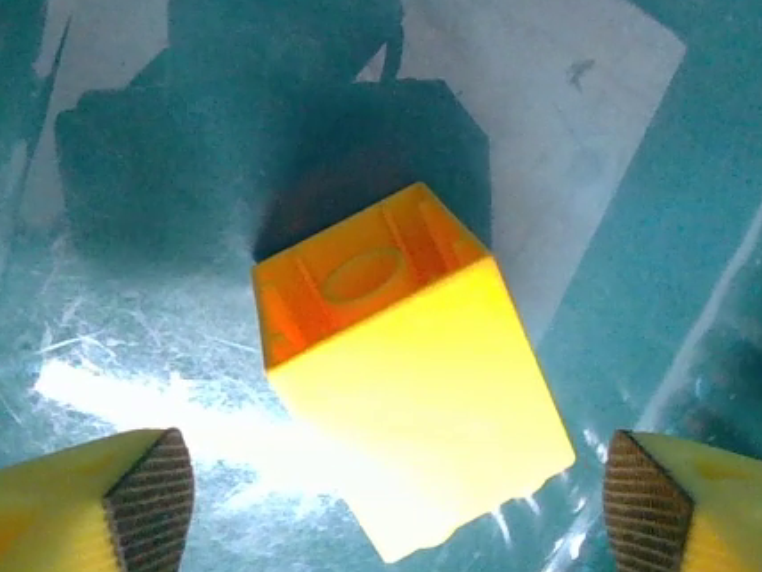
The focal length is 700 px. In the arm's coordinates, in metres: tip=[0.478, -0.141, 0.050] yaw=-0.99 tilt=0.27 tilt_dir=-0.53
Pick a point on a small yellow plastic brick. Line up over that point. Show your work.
Small yellow plastic brick: at (394, 341)
Spot straight below the gripper: (397, 465)
Gap right in the picture ≈ 0.000 m
Gap up in the picture ≈ 0.019 m
Picture right, in the arm's axes = (cos(yaw), sin(yaw)) = (cos(-0.99), sin(-0.99)) = (0.549, -0.836)
Picture up, in the arm's axes = (-sin(yaw), cos(yaw)) = (0.836, 0.549)
Move = gap right · picture right + gap up · picture up = 0.000 · (0.549, -0.836) + 0.019 · (0.836, 0.549) = (0.016, 0.010) m
Goal = tip + move = (0.478, -0.141) + (0.016, 0.010) = (0.494, -0.131) m
Length of the move = √(0.016² + 0.010²) = 0.019 m
Lined up to begin with (within 0.02 m)? 0.019 < 0.02, so yes
